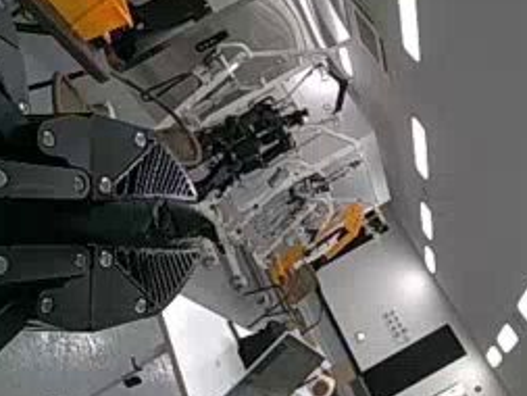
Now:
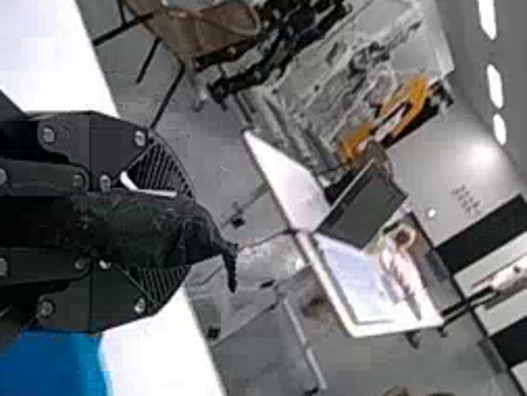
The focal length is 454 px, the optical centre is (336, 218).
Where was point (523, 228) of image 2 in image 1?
[450, 358]
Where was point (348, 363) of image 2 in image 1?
out of view
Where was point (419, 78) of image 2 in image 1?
[356, 207]
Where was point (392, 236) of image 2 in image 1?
[309, 387]
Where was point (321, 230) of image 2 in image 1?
out of view
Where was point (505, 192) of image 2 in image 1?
[433, 320]
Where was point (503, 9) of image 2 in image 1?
[434, 156]
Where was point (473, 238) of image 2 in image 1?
[400, 367]
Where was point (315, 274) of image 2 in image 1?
out of view
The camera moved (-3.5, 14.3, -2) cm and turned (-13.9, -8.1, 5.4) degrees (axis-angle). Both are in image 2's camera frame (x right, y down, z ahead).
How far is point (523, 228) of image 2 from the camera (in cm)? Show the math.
Same point in image 1: (450, 358)
Lens distortion: small
Corrected for the turn = (450, 358) rotated by (13.9, 8.1, -5.4) degrees = (523, 233)
Shift in y = 233 - 228 = 5 px, too small to triangulate
Estimated depth ~ 862.0 cm
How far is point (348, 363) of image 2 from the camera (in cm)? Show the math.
Same point in image 1: out of view, so can't triangulate
Estimated depth ~ 282.0 cm
